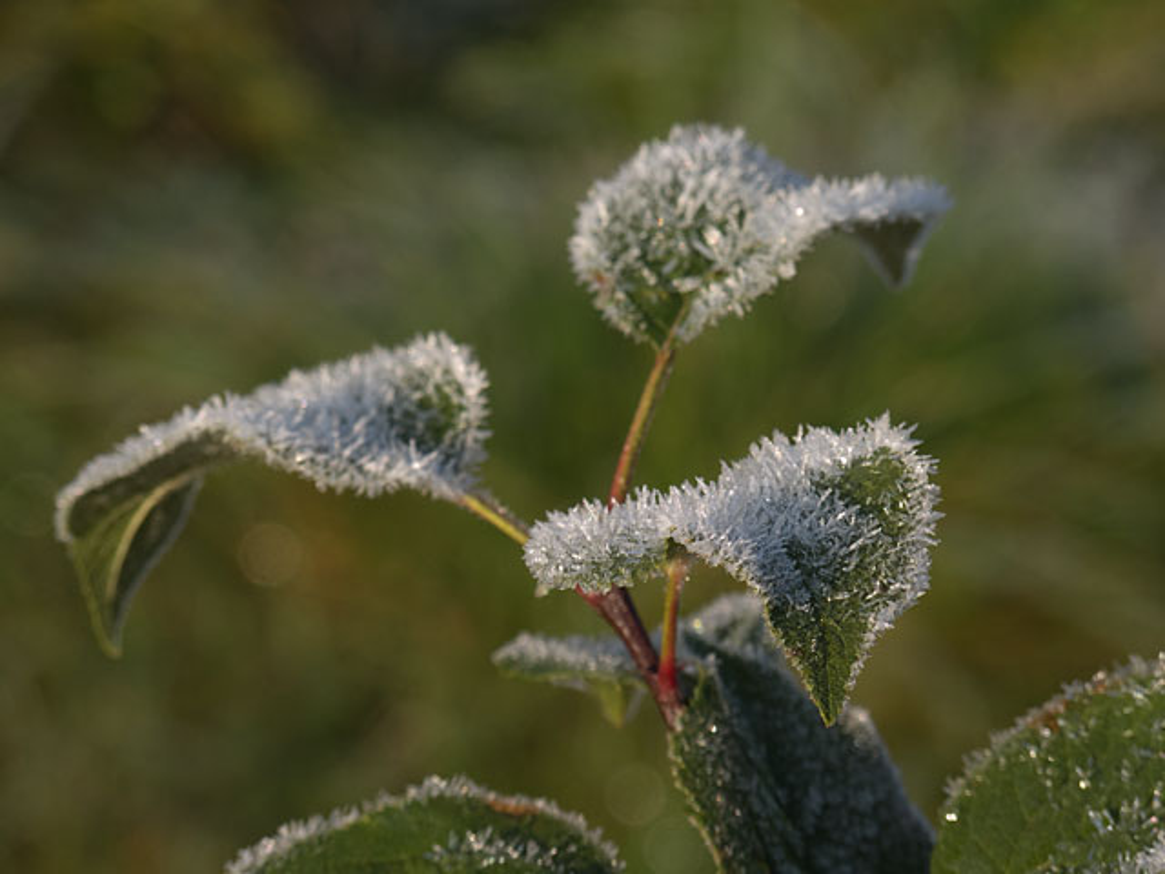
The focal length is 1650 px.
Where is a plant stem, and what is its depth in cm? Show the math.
Position in the image: (619, 594)
Endpoints: (667, 725), (678, 321)
Apparent size = √((678 - 667)² + (725 - 321)²) = 404 px
True size ≈ 3.4 cm
Depth = focal length × true size / apparent size = 1650 × 3.4 / 404 = 13.9 cm
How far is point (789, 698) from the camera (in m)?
0.149
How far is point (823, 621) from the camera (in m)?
0.120
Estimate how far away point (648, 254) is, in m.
0.157
